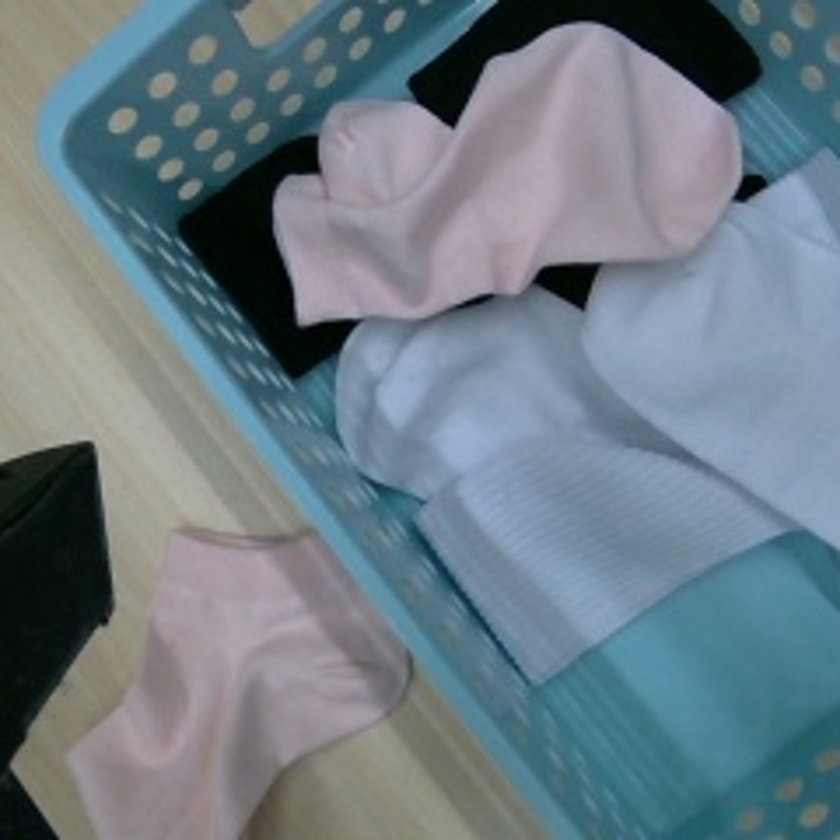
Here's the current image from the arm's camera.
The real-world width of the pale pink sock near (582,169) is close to 6 cm.
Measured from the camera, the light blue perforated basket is 25 cm away.
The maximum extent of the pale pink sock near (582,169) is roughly 14 cm.
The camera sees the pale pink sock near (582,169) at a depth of 23 cm.
